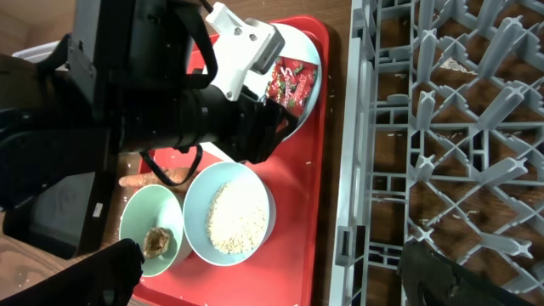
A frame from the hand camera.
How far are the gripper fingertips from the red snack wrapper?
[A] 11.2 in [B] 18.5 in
[A] 11.2 in
